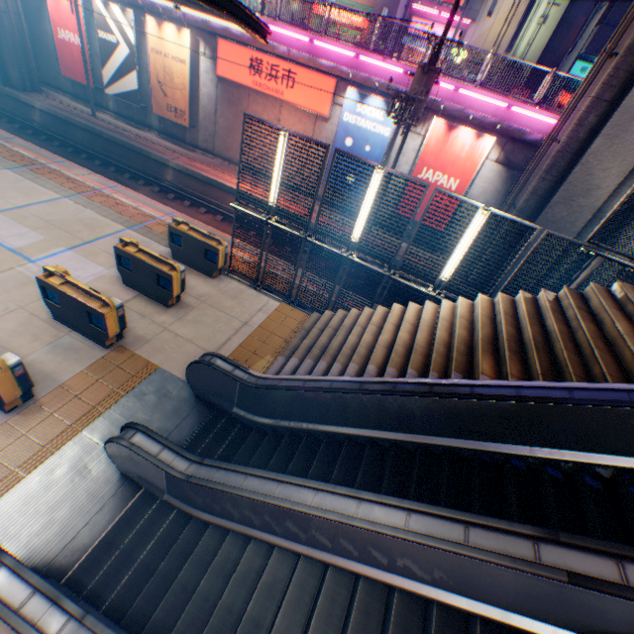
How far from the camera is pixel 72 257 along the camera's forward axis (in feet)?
31.6

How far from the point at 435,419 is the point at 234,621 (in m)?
3.72

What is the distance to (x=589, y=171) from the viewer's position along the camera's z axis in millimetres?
11172

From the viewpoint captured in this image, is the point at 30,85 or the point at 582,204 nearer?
the point at 582,204

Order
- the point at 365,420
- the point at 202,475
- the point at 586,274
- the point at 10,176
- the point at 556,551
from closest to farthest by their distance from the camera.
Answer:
the point at 556,551
the point at 202,475
the point at 365,420
the point at 586,274
the point at 10,176

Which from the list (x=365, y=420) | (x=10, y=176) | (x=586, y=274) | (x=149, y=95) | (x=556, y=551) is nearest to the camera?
(x=556, y=551)

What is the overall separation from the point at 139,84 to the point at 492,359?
23.2 m

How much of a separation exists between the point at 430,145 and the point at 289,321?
10.8m

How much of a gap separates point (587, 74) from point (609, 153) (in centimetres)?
282

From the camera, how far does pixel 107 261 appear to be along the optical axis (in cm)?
991

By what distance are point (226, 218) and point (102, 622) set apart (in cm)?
1596

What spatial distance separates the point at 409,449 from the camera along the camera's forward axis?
5.34 metres

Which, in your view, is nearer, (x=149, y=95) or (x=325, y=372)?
(x=325, y=372)

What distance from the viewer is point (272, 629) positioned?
3.66m

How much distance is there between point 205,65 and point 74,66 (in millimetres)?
9262

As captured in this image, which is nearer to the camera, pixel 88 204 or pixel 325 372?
pixel 325 372

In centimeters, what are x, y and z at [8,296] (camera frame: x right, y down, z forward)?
(-773, -51, 794)

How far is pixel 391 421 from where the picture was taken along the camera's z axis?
16.9 ft

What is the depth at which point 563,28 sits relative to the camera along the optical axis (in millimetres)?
21453

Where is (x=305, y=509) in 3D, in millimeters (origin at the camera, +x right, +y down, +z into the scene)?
(-132, 2238, 3682)

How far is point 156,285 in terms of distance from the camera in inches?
346

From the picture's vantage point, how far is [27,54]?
1936 cm

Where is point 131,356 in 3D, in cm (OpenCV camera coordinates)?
(-442, 93, 755)
